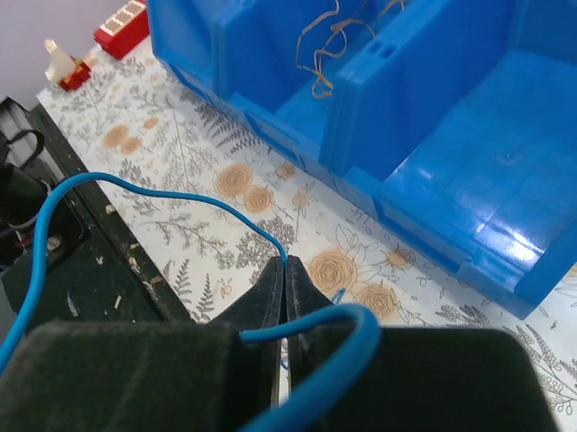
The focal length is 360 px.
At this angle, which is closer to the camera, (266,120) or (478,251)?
(478,251)

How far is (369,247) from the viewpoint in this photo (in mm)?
284

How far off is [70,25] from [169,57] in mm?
347

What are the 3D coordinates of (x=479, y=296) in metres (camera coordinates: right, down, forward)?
(0.131, 0.053, 0.242)

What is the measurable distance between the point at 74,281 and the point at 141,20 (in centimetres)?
42.1

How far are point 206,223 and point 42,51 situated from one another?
0.52 meters

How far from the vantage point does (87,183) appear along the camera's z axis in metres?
0.47

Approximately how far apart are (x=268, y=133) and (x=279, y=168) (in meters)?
0.04

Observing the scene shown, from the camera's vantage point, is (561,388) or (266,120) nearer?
(561,388)

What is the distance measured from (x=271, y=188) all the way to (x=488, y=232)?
0.19 m

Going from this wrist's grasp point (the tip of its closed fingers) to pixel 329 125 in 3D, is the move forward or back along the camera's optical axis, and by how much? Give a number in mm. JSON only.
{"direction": "forward", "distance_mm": 96}

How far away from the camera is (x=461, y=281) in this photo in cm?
25.0

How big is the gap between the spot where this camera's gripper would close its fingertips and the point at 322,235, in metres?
0.16

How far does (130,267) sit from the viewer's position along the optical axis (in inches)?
14.60

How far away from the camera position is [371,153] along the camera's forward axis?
0.864 ft

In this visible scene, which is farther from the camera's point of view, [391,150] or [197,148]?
[197,148]

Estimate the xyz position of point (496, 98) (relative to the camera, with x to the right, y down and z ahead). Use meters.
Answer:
(0.181, -0.106, 0.306)

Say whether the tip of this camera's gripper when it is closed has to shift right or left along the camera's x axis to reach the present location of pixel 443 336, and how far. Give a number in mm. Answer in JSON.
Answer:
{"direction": "right", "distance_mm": 16}

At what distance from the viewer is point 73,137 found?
502 millimetres

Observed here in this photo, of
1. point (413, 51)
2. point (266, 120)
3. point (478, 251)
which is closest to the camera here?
point (478, 251)

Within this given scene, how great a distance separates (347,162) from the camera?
249mm

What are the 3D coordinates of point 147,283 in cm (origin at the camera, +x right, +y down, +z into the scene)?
(-14.4, 6.4, 35.9)

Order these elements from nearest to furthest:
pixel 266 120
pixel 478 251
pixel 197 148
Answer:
pixel 478 251 → pixel 266 120 → pixel 197 148

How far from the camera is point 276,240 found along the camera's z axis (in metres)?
0.31

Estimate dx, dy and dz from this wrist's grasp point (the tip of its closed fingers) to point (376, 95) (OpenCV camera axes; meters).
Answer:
(0.058, -0.099, 0.079)

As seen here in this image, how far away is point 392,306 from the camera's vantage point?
257 millimetres

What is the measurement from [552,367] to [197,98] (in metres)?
0.44
